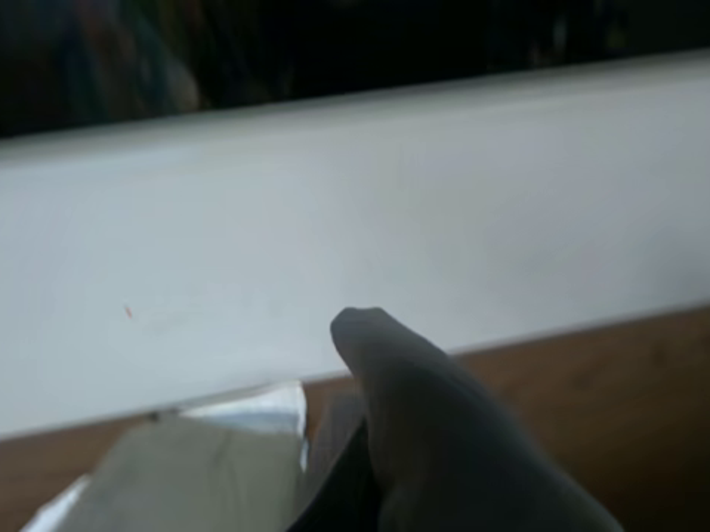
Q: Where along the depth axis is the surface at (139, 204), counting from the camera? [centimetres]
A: 56.1 centimeters
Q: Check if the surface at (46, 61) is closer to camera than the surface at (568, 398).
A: yes
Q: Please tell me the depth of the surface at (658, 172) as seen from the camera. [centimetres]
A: 60.7 centimeters
